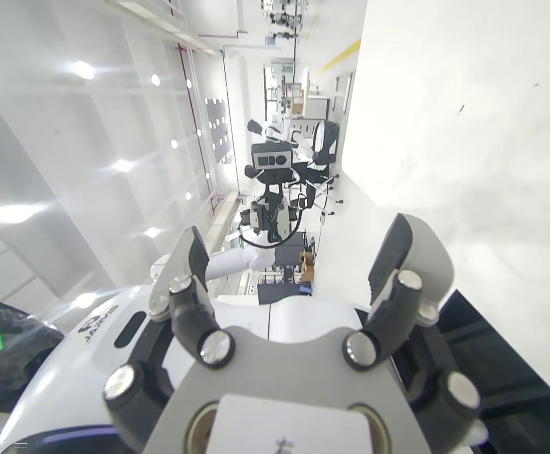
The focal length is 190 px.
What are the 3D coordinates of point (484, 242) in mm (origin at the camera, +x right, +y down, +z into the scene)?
(221, 35, 220)

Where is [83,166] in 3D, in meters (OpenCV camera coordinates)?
(-3.782, -0.832, 3.484)

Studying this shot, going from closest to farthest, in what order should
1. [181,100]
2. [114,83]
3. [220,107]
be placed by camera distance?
1. [114,83]
2. [181,100]
3. [220,107]

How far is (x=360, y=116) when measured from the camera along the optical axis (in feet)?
1.860

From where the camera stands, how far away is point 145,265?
471.7 centimetres

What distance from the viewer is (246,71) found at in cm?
612.4

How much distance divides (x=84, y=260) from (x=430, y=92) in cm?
546.3

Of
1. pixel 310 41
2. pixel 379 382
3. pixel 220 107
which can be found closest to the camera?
pixel 379 382

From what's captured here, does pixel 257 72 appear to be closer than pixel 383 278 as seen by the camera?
No

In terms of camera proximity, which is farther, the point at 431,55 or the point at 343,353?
the point at 431,55

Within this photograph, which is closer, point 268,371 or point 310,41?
point 268,371

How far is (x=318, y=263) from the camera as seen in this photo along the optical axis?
14.782 ft

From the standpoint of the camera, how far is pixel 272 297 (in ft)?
16.641

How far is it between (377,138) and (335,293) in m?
3.065

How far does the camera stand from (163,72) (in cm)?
508.6

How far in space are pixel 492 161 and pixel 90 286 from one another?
5.691 meters

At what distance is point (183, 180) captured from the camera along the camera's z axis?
582.9cm

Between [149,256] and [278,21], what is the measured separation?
23.628 feet

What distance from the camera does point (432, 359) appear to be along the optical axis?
0.207 feet

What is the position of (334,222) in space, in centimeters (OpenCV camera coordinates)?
(72.7, 16.2, 323.2)

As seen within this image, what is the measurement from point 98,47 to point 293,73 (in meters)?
4.573

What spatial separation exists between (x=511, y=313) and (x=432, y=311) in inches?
8.56

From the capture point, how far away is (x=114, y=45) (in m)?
3.926
